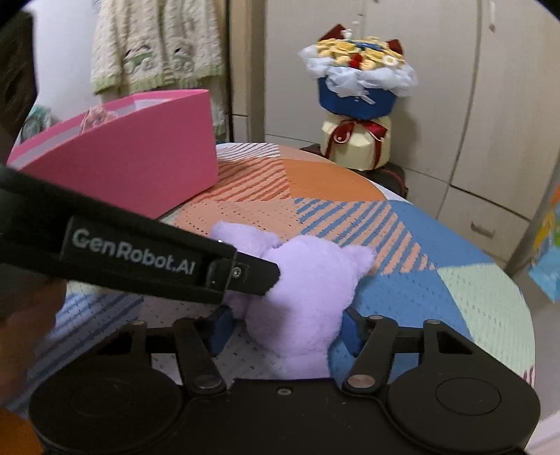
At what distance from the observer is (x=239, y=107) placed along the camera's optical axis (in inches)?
42.17

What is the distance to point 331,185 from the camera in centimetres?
31.7

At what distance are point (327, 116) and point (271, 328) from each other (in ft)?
2.105

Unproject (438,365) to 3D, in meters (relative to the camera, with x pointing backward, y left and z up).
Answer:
(-0.057, -0.043, -0.032)

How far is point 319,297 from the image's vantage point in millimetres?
134

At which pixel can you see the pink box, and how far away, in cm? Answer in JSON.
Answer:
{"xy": [140, 168], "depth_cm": 20.1}

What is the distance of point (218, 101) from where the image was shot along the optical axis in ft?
3.493

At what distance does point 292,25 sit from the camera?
63.7cm

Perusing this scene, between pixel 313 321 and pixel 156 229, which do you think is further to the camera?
pixel 313 321

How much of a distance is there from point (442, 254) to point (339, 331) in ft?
0.530

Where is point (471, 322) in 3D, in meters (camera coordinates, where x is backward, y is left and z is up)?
(-0.163, -0.150, -0.059)

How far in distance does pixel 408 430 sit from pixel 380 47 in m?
0.673

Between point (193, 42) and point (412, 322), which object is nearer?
point (412, 322)

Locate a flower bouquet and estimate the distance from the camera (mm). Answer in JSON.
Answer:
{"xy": [357, 70], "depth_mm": 438}

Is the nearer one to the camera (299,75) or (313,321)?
(313,321)

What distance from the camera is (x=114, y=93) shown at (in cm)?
70.9

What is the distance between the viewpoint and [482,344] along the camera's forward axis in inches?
5.76

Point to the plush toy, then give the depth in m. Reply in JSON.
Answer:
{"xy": [308, 291], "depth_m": 0.134}

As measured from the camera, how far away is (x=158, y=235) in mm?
80

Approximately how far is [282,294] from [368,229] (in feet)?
0.491
